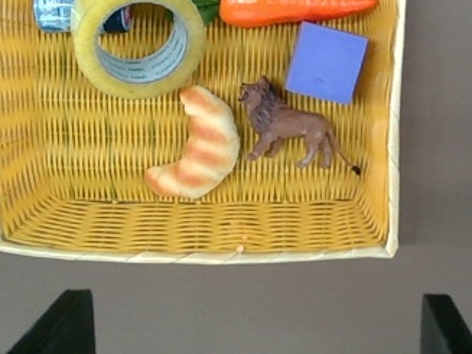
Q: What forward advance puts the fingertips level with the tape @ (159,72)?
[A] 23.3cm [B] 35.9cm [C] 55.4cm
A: [B]
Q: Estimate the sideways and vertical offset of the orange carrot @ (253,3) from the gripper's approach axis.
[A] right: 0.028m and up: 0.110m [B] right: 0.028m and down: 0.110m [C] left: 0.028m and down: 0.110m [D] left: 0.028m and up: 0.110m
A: [D]
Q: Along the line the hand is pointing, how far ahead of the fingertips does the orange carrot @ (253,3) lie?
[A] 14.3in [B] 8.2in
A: [A]
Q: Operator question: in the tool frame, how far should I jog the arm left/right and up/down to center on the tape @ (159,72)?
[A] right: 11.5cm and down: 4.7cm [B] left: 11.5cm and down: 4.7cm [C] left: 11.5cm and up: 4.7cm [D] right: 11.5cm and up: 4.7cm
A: [C]
